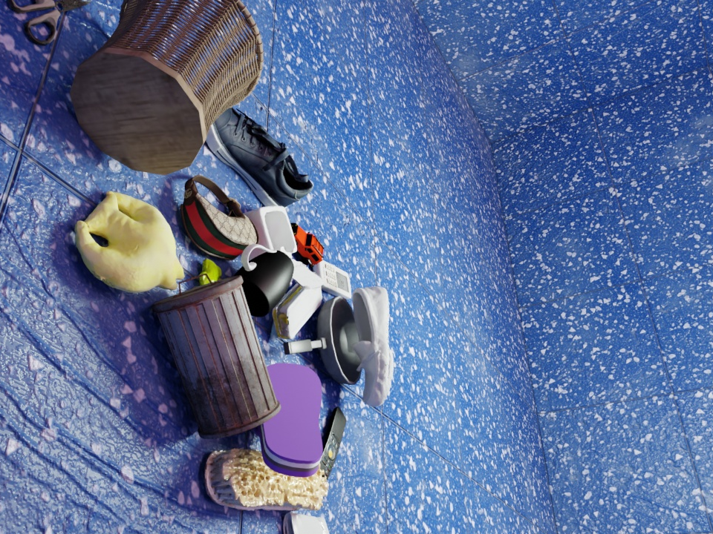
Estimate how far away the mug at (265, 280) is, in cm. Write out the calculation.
Edge pixels: (257, 244), (257, 317)
True size parallel to the image plane ≈ 12.1 cm
Size in pixels = 317 - 244 = 73 px
Focal length ≈ 680 px
Depth = focal length × true size / size in pixels = 680 × 12.1 / 73 = 112.7 cm
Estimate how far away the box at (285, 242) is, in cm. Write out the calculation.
Edge pixels: (267, 206), (309, 287)
True size parallel to the image plane ≈ 16.5 cm
Size in pixels = √((309 - 267)² + (287 - 206)²) = 91 px
Depth = focal length × true size / size in pixels = 680 × 16.5 / 91 = 123.3 cm
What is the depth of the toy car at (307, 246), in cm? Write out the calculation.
Edge pixels: (291, 223), (321, 261)
True size parallel to the image plane ≈ 9.6 cm
Size in pixels = √((321 - 291)² + (261 - 223)²) = 48 px
Depth = focal length × true size / size in pixels = 680 × 9.6 / 48 = 136.0 cm
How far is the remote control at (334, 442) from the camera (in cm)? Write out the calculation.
Edge pixels: (341, 409), (324, 476)
True size parallel to the image plane ≈ 12.8 cm
Size in pixels = √((341 - 324)² + (476 - 409)²) = 69 px
Depth = focal length × true size / size in pixels = 680 × 12.8 / 69 = 126.1 cm
